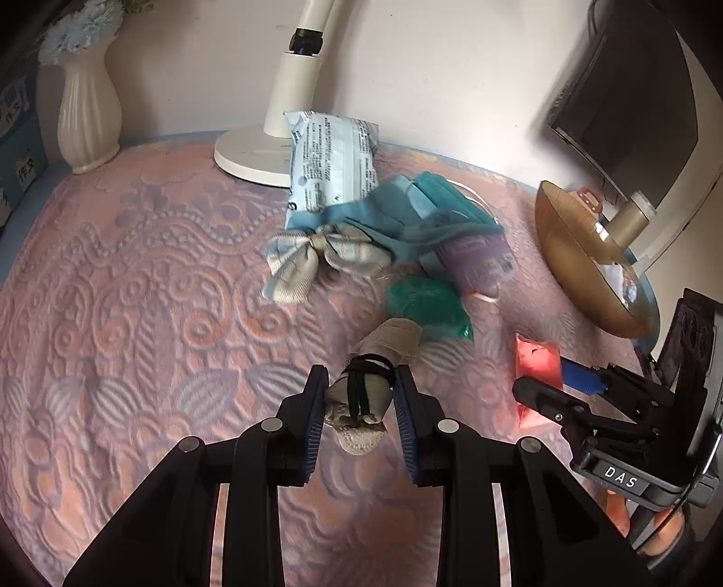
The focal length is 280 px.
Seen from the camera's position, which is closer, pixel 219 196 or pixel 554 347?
pixel 554 347

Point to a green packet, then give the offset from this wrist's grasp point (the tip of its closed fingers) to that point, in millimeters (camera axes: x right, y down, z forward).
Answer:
[427,306], offset (42, -32, 35)

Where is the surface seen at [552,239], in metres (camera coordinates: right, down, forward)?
(0.216, -0.069, 0.249)

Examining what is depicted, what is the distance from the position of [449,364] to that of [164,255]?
0.667ft

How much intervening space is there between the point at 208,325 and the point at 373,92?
1.178ft

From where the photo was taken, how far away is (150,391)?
10.7cm

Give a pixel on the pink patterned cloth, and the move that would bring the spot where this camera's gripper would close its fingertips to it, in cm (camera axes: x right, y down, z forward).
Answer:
(136,280), offset (-14.1, -4.8, 0.4)

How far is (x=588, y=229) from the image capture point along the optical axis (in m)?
0.338

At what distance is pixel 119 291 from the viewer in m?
0.126

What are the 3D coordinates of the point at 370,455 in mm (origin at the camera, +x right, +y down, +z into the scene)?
(6, 80, 127)

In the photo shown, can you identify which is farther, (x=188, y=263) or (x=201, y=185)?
(x=201, y=185)

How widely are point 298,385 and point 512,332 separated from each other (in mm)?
177

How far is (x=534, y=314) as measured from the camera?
23.3cm

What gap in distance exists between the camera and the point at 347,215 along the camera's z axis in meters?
0.194

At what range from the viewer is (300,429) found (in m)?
0.076

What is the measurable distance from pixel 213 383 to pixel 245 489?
0.288 feet

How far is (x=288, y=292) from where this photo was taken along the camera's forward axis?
15.2 cm

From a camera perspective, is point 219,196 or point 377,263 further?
point 219,196

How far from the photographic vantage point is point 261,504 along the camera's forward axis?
0.046 m
